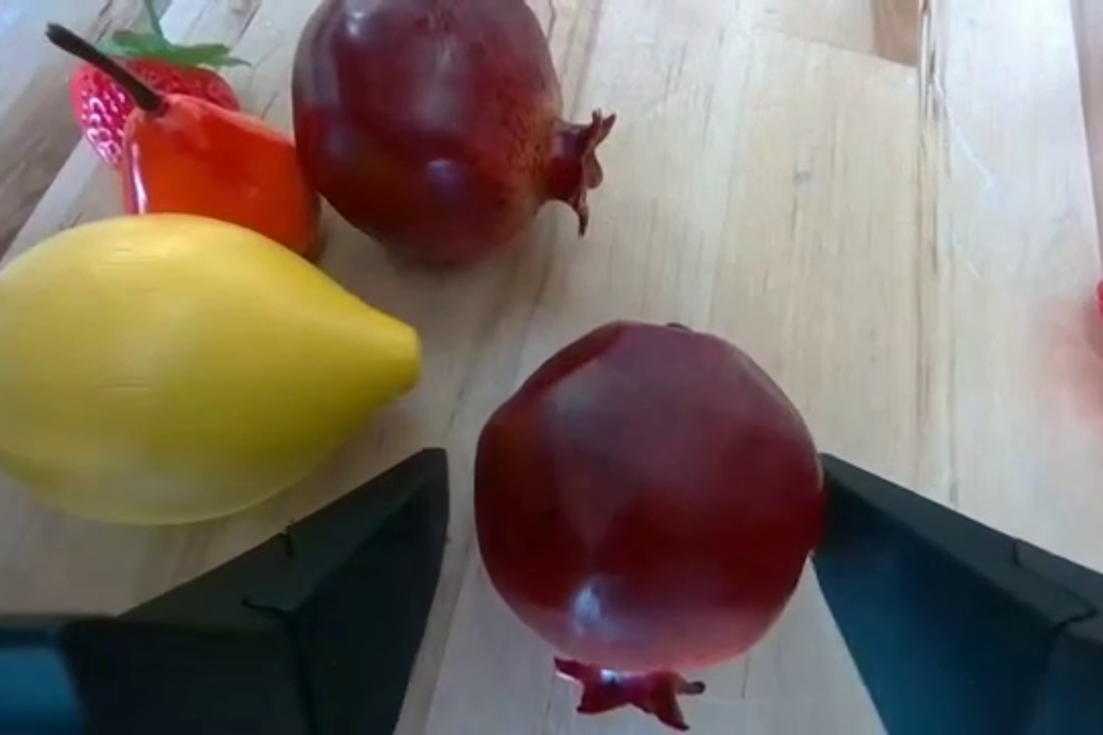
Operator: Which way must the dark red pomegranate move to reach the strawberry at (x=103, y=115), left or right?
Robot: left
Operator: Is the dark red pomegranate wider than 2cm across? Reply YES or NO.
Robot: YES
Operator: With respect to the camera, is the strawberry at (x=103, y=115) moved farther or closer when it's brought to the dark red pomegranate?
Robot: closer
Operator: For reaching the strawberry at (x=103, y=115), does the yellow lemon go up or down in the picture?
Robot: up
